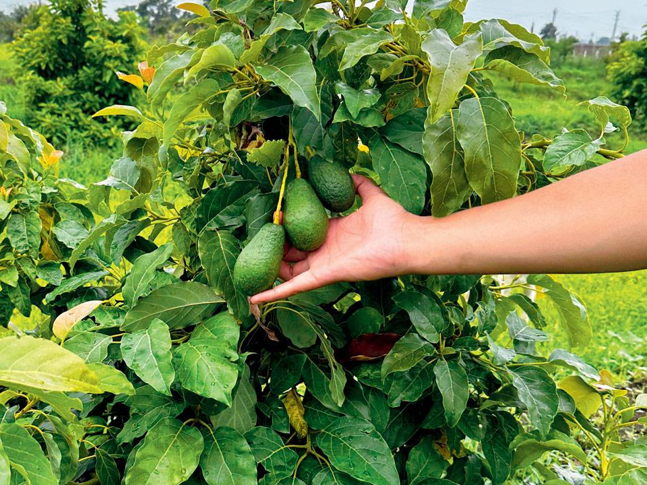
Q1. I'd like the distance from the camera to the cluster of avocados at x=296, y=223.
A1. 111.2 centimeters.

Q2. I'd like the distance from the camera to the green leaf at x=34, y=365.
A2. 91.7 centimeters.

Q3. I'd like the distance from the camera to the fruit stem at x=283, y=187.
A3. 113.5 centimeters.

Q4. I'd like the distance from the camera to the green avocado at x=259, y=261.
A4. 108.2 centimeters.

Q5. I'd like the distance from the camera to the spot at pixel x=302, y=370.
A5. 122.7 centimeters.

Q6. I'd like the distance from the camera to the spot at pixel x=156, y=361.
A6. 104.7 centimeters.

